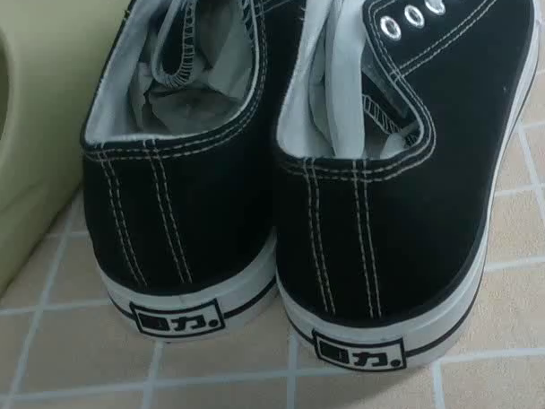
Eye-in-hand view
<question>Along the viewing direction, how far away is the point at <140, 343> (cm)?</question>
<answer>I'd estimate 30.0cm.</answer>
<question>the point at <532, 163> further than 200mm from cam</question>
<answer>yes</answer>
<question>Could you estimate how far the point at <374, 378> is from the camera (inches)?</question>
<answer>The camera is 10.6in from the point at <374, 378>.</answer>
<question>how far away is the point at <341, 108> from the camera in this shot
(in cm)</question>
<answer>Roughly 21.2cm from the viewpoint.</answer>
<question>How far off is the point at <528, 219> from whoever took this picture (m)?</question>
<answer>0.309m.</answer>
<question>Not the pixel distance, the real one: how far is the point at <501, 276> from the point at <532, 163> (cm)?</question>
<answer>Just about 6.4cm.</answer>
